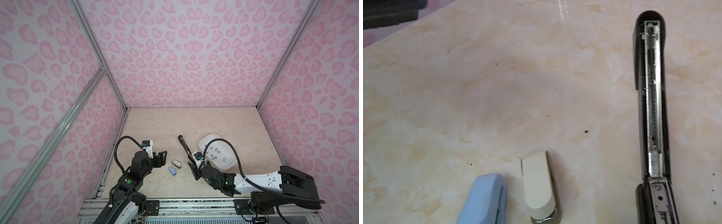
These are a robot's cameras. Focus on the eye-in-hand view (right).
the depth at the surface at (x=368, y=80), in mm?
Approximately 423 mm.
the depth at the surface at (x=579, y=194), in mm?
Approximately 237 mm.
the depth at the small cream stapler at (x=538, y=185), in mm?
Approximately 211 mm.
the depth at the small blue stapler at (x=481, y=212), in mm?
Approximately 211 mm.
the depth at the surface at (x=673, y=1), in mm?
Approximately 407 mm.
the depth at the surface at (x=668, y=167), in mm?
Approximately 197 mm.
